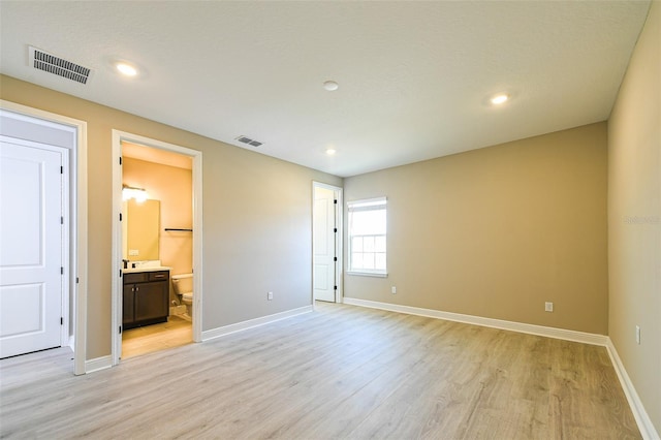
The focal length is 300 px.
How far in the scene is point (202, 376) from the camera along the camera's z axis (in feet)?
9.43

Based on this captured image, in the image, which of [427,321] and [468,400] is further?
[427,321]

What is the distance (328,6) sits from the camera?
5.98 ft

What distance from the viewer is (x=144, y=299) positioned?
177 inches

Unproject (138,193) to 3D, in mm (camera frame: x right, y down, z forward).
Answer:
(-3107, -427, 4926)

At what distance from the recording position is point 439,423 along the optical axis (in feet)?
6.96

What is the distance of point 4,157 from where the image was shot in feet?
11.1

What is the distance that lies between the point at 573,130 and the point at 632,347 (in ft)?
8.71

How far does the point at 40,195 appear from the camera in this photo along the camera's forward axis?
3.66m

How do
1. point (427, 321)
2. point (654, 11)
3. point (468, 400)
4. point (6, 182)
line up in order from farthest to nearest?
point (427, 321) > point (6, 182) > point (468, 400) > point (654, 11)

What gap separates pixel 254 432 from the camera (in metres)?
2.03

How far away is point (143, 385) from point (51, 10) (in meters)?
2.87

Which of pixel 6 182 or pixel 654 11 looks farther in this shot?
pixel 6 182

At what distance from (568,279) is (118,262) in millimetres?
5286

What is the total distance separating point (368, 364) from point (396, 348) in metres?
0.59

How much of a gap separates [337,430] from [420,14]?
2746 mm

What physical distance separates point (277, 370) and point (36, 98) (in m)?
3.32

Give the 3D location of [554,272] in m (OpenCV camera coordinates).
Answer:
(2.92, 0.68, 3.96)

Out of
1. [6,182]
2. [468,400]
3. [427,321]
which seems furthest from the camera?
[427,321]

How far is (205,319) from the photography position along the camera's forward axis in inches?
154

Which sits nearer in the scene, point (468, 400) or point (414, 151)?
point (468, 400)

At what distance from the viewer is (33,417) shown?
7.23ft

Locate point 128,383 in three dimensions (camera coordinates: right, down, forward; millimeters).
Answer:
(-1807, 1465, 2719)
